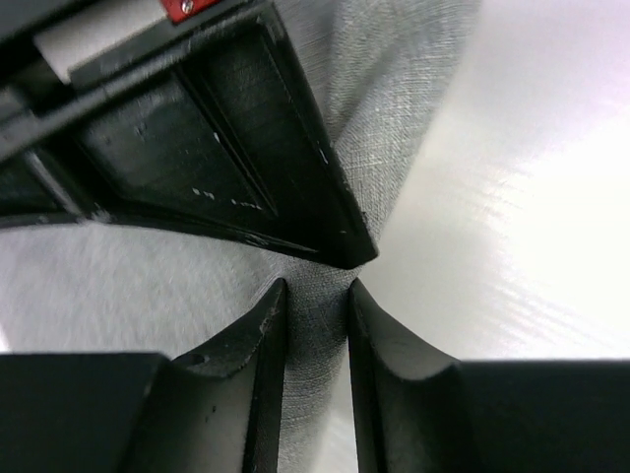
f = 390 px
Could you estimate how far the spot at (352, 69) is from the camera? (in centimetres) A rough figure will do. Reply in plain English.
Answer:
The estimated depth of the spot at (352, 69) from the camera is 15 cm.
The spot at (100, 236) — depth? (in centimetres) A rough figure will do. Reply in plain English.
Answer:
Measured from the camera, the spot at (100, 236) is 20 cm away.
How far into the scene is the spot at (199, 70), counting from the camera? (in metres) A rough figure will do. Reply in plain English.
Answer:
Relative to the camera, the spot at (199, 70) sits at a depth of 0.08 m.
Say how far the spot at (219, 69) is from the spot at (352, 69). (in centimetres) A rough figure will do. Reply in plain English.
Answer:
The estimated distance from the spot at (352, 69) to the spot at (219, 69) is 8 cm.
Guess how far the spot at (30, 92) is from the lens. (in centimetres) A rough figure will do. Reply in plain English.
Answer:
Looking through the camera, the spot at (30, 92) is about 8 cm away.
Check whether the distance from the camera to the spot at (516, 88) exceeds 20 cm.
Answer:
Nope.
